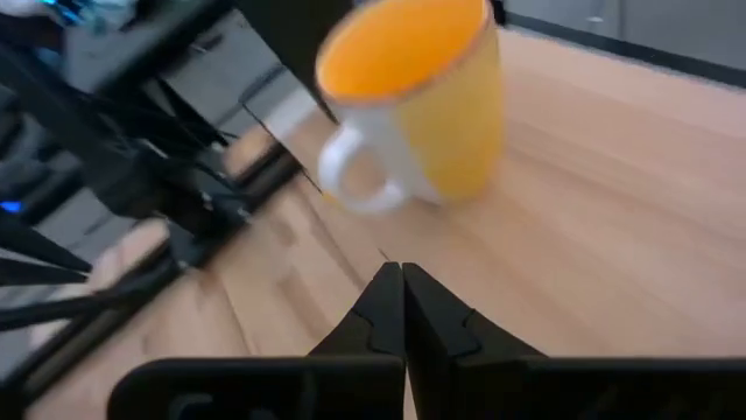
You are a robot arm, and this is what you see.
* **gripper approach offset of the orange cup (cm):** 7.3
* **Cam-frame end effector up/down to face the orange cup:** up
